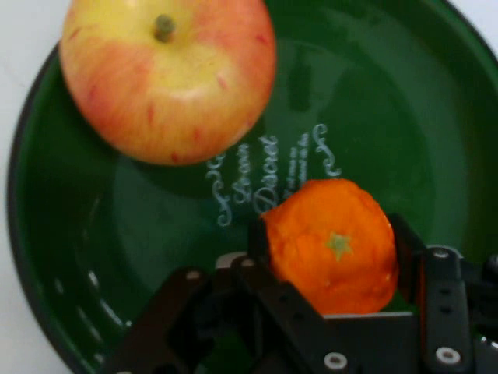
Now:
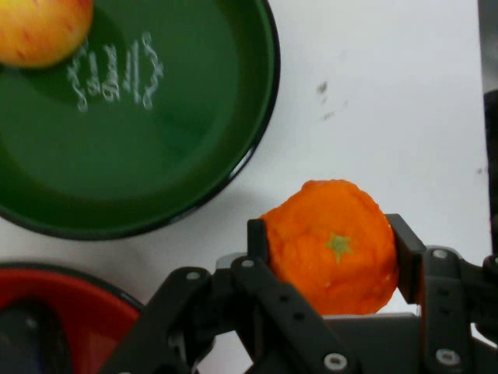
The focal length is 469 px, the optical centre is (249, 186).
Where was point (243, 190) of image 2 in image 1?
out of view
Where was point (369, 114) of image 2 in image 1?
out of view
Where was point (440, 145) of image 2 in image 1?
out of view
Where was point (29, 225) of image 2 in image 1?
out of view
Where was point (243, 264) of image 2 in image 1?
on the gripper
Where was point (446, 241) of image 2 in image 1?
out of view
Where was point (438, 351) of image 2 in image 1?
on the gripper
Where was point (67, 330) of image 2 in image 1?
out of view
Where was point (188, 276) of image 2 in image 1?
on the gripper
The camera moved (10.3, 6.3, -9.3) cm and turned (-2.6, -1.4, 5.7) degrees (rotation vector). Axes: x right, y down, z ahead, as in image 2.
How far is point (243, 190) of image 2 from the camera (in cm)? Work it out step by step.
In image 1: out of view, so can't triangulate
Estimated depth ≈ 29.2 cm
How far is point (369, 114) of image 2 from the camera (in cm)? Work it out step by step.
In image 1: out of view, so can't triangulate
Estimated depth ≈ 29.6 cm
